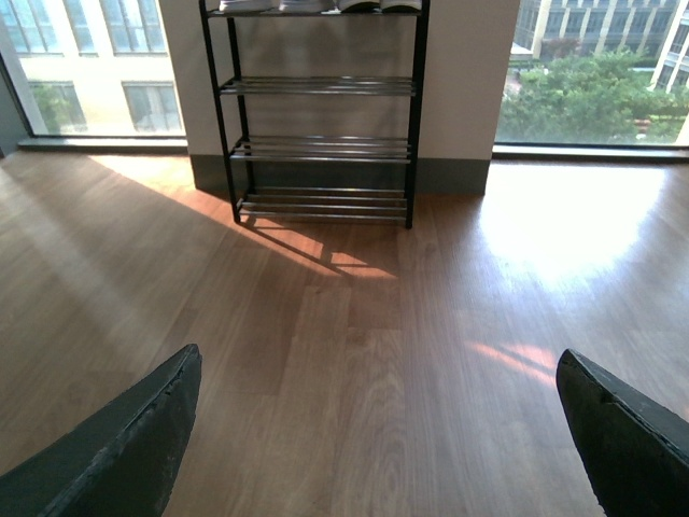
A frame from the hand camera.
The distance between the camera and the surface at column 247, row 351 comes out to 79 cm.
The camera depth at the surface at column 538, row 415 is 68 cm.
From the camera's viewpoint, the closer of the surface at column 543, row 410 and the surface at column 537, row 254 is the surface at column 543, row 410.
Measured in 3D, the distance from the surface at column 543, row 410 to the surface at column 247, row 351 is 52 cm.
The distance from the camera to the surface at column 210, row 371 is 75 cm.
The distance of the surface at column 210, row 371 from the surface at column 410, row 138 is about 79 cm.
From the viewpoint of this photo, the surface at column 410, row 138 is 116 cm away.
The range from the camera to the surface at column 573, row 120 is 154 cm.
